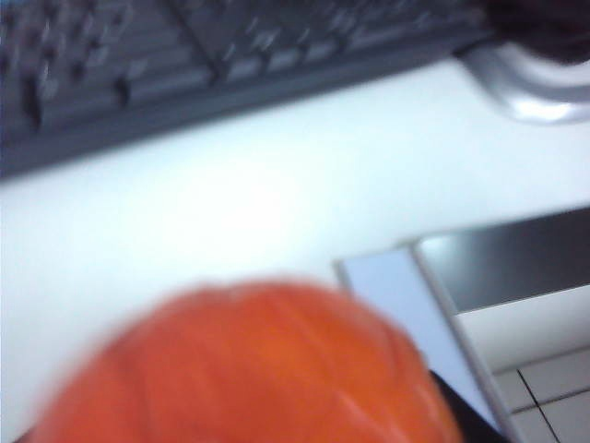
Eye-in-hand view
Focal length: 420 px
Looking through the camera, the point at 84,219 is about 0.16 m away.
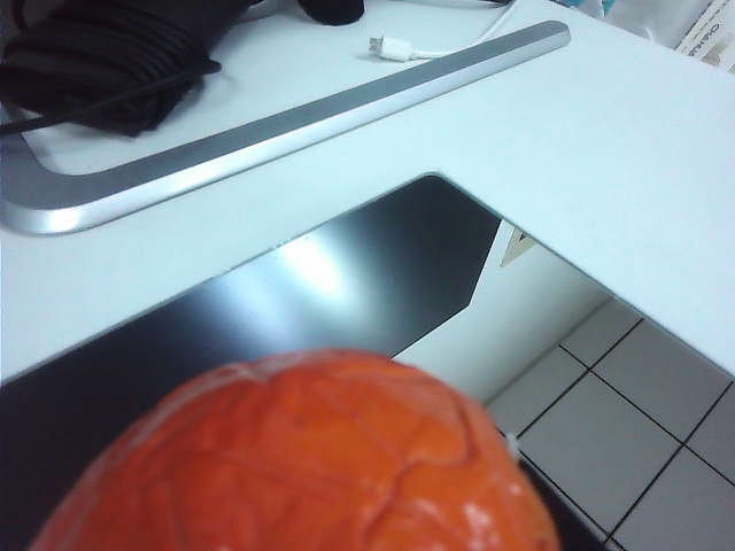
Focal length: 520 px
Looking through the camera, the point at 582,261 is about 0.20 m away.
